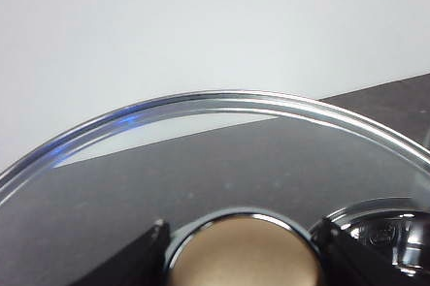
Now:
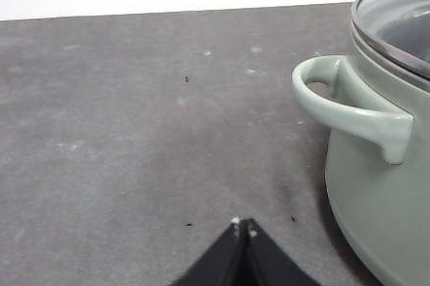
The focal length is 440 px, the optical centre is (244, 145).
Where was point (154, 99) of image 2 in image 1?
hidden
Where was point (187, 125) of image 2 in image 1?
hidden
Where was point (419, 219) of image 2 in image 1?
out of view
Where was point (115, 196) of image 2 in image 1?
out of view
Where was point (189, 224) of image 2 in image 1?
out of view
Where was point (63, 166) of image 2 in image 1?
out of view
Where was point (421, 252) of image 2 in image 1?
out of view
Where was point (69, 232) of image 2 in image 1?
out of view
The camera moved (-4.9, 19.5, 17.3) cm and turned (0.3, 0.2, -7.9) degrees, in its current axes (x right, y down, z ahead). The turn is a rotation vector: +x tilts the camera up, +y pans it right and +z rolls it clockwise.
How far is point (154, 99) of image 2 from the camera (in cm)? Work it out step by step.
In image 1: hidden, so can't triangulate
Depth by eye: about 45.5 cm
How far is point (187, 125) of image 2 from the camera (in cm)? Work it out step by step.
In image 1: hidden, so can't triangulate
Depth by eye: about 40.9 cm
